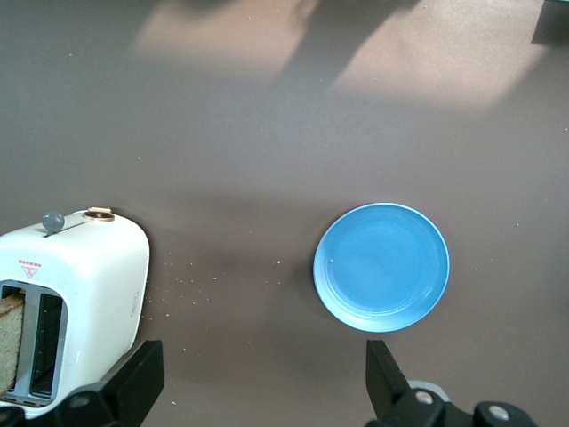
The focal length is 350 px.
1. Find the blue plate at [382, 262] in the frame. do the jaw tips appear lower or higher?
lower
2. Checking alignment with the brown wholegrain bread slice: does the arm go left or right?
left
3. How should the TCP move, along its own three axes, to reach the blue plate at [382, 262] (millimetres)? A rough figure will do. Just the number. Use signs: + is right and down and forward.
[154, 38, 356]
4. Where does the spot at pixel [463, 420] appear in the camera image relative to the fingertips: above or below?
below
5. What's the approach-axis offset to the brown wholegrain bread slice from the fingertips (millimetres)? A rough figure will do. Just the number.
201
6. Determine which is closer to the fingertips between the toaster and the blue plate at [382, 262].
toaster
